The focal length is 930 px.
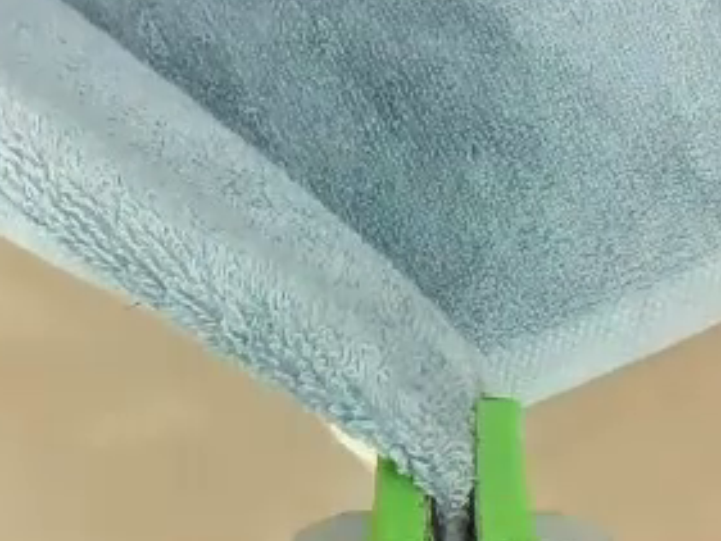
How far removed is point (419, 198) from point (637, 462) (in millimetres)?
103

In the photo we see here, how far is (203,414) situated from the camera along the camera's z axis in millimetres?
277

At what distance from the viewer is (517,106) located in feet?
0.756

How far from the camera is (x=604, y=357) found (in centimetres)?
25.2

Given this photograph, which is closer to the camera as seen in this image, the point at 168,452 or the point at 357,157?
the point at 357,157

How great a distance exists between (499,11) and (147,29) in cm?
9.1

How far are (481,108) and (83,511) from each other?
188 millimetres

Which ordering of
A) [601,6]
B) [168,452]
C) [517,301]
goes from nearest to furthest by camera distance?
1. [601,6]
2. [517,301]
3. [168,452]

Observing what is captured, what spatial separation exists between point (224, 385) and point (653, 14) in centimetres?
16.0

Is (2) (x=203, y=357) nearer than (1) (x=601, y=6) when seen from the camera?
No

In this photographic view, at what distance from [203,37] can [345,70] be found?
1.48 inches

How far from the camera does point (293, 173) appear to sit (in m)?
0.240

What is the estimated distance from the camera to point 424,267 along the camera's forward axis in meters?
0.247

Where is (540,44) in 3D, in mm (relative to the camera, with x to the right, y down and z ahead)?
(45, -56, 224)

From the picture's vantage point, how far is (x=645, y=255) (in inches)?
9.44

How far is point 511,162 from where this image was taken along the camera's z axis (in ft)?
0.773

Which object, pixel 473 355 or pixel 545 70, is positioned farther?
pixel 473 355

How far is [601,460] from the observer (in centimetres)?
26.5

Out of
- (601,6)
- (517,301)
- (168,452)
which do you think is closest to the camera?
(601,6)

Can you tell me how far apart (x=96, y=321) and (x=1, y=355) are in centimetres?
3.9

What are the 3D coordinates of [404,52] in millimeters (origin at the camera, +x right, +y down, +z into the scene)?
(11, -55, 228)

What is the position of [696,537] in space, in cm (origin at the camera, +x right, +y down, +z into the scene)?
(10.4, 8.5, 27.0)

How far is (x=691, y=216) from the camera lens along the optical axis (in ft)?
0.768
